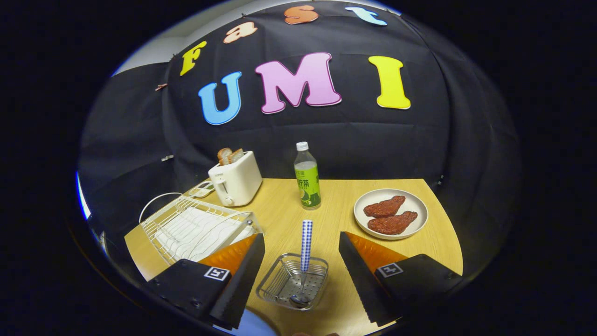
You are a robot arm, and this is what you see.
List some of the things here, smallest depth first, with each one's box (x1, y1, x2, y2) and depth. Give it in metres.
1. brown meat piece: [368, 211, 418, 235], 0.279 m
2. white plate: [354, 189, 428, 240], 0.329 m
3. brown meat piece: [364, 196, 405, 218], 0.335 m
4. green plastic bottle: [294, 142, 321, 210], 0.367 m
5. white toaster: [208, 151, 263, 207], 0.446 m
6. yellow letter: [368, 56, 411, 109], 0.461 m
7. purple letter: [256, 52, 341, 114], 0.485 m
8. blue letter: [198, 71, 242, 125], 0.680 m

